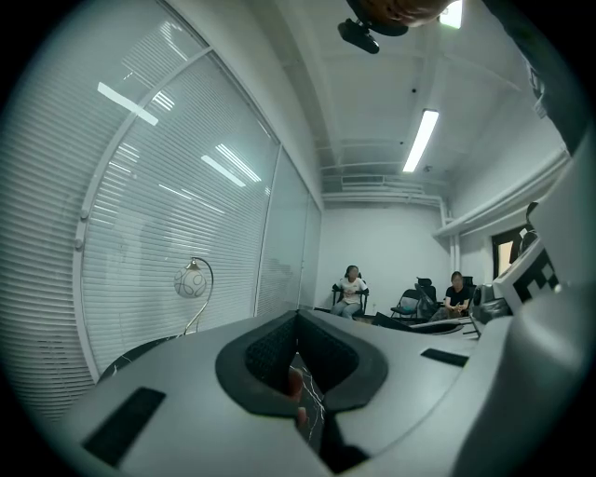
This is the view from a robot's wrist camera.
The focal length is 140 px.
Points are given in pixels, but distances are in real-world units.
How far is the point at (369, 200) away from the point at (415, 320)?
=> I'd say 2.67 metres.
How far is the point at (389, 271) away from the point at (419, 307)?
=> I'd say 0.96 metres.
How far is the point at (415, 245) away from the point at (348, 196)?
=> I'd say 1.91 metres.
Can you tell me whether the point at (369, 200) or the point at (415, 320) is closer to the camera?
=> That's the point at (415, 320).
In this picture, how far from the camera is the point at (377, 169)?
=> 2.75 metres from the camera.
